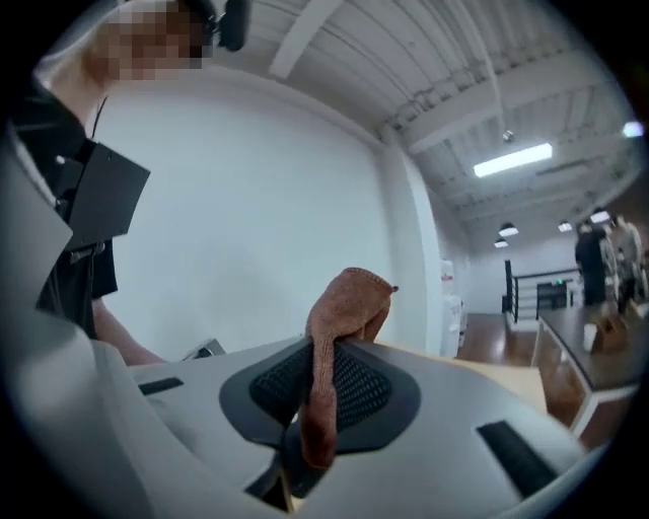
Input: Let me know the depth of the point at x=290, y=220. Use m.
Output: 0.810
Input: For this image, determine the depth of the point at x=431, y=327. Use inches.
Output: 45.4
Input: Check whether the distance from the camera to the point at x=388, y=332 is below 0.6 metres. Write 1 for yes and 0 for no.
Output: 0
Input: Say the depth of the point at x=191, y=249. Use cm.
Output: 52.5
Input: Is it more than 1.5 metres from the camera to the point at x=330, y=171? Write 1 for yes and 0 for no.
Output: 0
